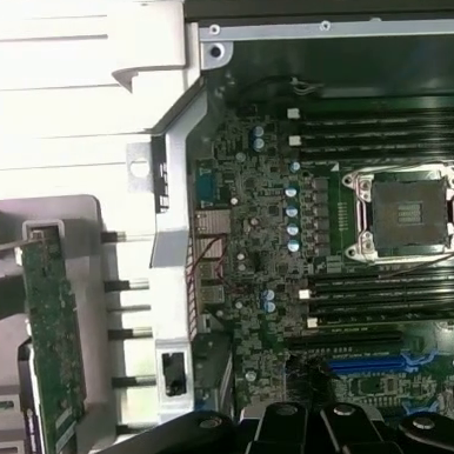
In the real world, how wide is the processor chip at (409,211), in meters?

0.058 meters.

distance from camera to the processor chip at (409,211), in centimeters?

36.0 centimeters.

